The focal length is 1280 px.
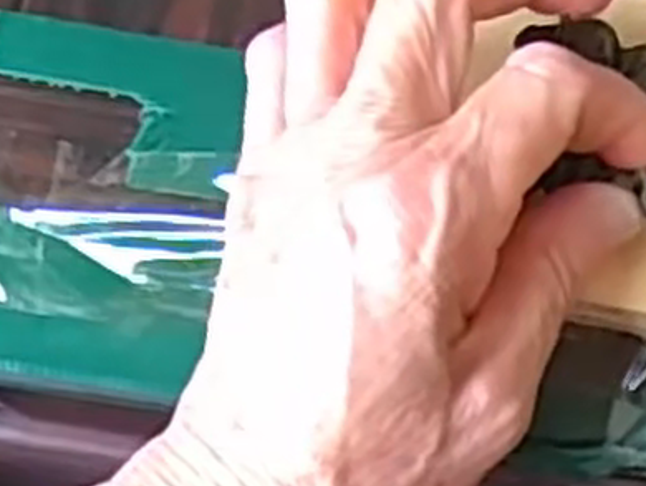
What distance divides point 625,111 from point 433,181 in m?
0.050

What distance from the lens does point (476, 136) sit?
241 millimetres

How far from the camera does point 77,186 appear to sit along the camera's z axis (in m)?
0.317

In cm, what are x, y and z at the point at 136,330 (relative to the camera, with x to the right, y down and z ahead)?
(-4.4, 2.1, 30.8)

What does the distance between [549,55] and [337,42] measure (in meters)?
0.042

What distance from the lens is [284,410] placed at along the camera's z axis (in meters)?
0.243

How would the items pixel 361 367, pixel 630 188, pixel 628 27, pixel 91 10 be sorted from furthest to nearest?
pixel 91 10, pixel 628 27, pixel 630 188, pixel 361 367

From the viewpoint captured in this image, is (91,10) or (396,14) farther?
(91,10)

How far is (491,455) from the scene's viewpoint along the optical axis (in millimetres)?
250

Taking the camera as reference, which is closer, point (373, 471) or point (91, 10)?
point (373, 471)

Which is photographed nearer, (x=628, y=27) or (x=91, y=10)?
(x=628, y=27)

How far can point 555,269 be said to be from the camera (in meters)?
0.262

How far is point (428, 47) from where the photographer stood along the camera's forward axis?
25.1cm

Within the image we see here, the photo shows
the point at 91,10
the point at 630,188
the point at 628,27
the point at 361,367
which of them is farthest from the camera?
the point at 91,10

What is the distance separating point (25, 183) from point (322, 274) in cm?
10.6

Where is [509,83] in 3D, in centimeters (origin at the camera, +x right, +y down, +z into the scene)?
(3.6, -3.0, 24.7)

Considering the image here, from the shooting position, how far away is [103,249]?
310mm

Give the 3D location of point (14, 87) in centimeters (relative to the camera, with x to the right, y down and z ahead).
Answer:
(-7.6, -3.8, 32.7)

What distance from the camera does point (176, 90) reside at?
326 mm

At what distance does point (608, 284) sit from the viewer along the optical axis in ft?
0.933

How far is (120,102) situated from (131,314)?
0.179 feet

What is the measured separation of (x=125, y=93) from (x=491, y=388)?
13.0cm
